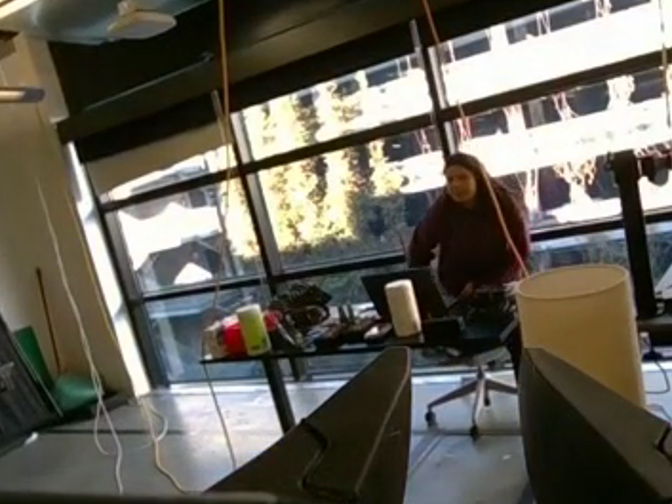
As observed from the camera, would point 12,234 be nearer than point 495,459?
No

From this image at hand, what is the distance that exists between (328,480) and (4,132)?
5.71m

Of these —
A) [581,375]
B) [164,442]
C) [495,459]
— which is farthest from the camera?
[164,442]

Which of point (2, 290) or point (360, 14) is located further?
point (2, 290)

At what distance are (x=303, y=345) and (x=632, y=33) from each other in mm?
2349

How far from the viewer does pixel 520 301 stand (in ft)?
2.70

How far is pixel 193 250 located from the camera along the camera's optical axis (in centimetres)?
502.0

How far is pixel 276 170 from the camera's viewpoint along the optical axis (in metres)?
4.45

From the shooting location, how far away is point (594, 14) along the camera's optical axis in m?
3.19

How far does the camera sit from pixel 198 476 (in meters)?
3.52

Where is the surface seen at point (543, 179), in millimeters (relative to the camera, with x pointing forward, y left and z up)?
(3504, -1217, 423)

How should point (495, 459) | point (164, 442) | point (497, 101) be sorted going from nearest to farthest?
point (495, 459), point (497, 101), point (164, 442)

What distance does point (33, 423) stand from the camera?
5.03m

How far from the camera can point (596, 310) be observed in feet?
2.48

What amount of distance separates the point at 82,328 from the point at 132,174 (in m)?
1.39

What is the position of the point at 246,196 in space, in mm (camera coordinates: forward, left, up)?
(4604, 635, 399)

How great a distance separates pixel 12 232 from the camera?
201.73 inches

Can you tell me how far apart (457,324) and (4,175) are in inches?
163.26

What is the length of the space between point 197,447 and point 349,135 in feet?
7.25

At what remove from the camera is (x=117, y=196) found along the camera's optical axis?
523.1cm

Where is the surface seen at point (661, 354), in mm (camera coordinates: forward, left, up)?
(1400, -785, -248)

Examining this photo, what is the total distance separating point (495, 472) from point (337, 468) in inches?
116.62

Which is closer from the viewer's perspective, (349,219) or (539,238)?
(539,238)
